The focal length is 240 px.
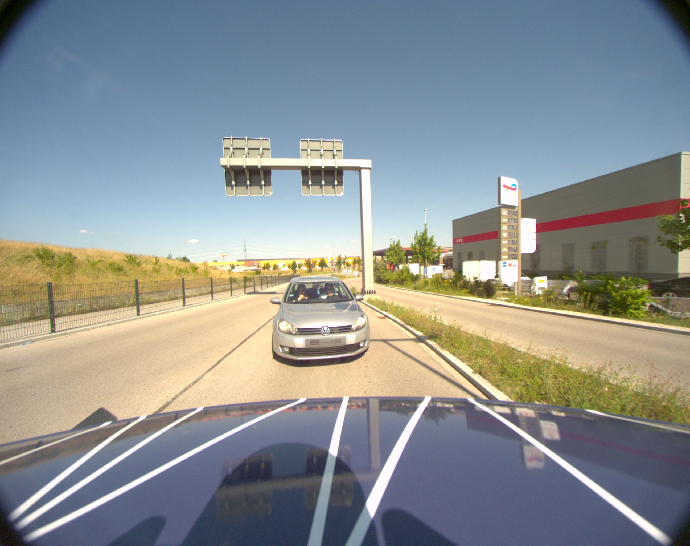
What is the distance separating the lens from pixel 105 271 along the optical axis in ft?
65.6

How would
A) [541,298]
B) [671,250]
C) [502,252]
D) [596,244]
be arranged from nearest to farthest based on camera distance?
[671,250] < [541,298] < [502,252] < [596,244]

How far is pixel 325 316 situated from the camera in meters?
4.39

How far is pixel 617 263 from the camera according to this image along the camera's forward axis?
1977cm

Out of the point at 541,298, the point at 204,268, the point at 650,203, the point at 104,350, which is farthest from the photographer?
the point at 204,268

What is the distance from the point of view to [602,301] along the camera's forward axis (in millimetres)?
9449

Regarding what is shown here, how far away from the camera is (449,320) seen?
8.18 metres

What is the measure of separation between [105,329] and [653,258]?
104 ft

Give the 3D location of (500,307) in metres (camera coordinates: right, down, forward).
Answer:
(6.46, 1.33, 10.15)

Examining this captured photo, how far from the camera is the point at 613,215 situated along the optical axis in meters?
19.9

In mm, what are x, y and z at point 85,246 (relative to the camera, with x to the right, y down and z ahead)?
(-30734, -3384, 28487)

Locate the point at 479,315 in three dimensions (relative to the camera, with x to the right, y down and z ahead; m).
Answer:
(4.85, 1.46, 8.83)

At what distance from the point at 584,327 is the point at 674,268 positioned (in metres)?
18.8

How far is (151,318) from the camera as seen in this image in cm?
920

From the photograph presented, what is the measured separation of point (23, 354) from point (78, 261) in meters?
22.1

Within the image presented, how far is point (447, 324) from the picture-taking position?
24.9 feet

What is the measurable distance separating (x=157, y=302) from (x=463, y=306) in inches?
710

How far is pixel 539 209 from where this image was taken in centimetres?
2593

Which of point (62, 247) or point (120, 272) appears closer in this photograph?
point (120, 272)

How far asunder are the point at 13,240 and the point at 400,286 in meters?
37.0

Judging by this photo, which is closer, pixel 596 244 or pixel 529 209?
pixel 596 244

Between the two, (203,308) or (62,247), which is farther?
(62,247)

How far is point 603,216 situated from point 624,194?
1.99m
